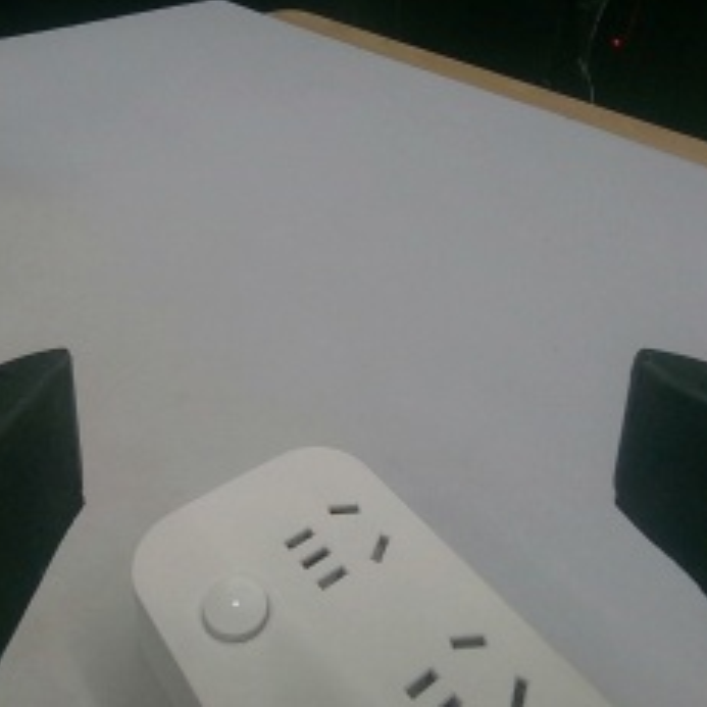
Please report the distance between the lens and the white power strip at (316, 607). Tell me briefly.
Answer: Approximately 14.8cm.
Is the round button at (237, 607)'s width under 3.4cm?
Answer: yes
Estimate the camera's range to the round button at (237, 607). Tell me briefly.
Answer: About 14.6cm from the camera.
